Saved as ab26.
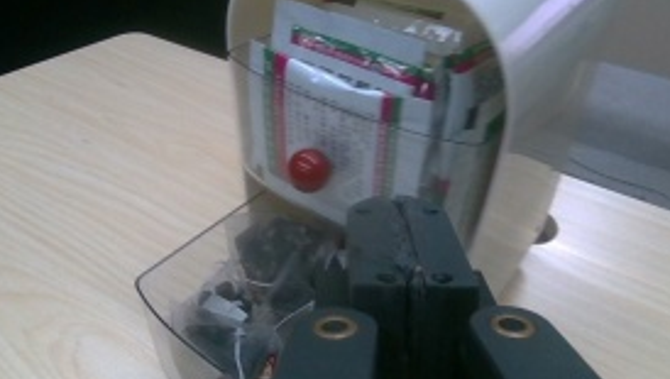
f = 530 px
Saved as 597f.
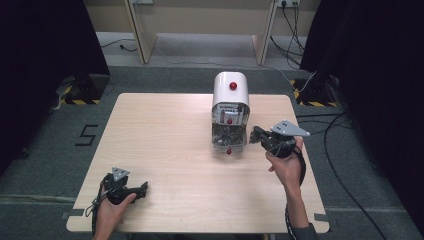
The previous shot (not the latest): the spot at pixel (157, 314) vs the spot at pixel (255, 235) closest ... the spot at pixel (157, 314)
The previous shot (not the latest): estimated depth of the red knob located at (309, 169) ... 202 mm
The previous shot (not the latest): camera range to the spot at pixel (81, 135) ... 480 mm
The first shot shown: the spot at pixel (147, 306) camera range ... 223 mm
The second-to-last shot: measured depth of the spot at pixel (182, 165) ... 447 mm
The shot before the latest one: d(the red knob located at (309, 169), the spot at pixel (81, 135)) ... 355 mm
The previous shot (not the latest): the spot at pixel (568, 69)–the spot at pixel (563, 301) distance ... 174 mm
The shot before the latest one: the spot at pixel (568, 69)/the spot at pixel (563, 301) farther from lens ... the spot at pixel (563, 301)
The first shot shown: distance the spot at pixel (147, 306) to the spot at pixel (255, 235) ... 69 mm
